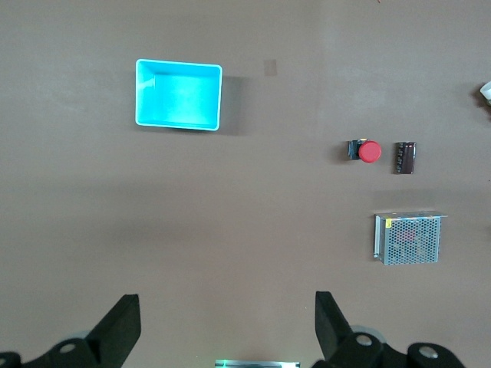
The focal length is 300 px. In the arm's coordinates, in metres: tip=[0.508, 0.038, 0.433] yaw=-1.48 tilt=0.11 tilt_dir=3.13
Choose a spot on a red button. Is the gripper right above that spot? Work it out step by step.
Red button: pixel (370, 149)
Spot straight below the gripper: (245, 174)
Gap right in the image ≈ 0.220 m
Gap up in the image ≈ 0.052 m
Image right, in the arm's axes = (cos(yaw), sin(yaw)) = (cos(-1.48), sin(-1.48)) = (0.091, -0.996)
Image up, in the arm's axes = (-sin(yaw), cos(yaw)) = (0.996, 0.091)
Move = gap right × image right + gap up × image up = 0.220 × (0.091, -0.996) + 0.052 × (0.996, 0.091) = (0.072, -0.214) m
Target = tip + move = (0.508, 0.038) + (0.072, -0.214) = (0.580, -0.176) m
Length of the move = √(0.072² + (-0.214)²) = 0.226 m
Lined up (within 0.02 m)? 0.226 ≥ 0.02, so no
